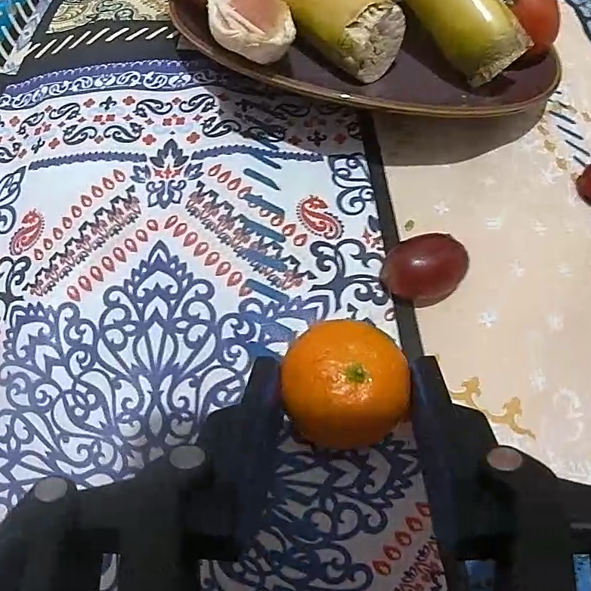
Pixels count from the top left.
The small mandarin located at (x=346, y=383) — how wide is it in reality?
0.031 meters
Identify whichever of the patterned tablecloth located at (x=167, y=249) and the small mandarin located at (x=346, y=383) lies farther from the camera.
the patterned tablecloth
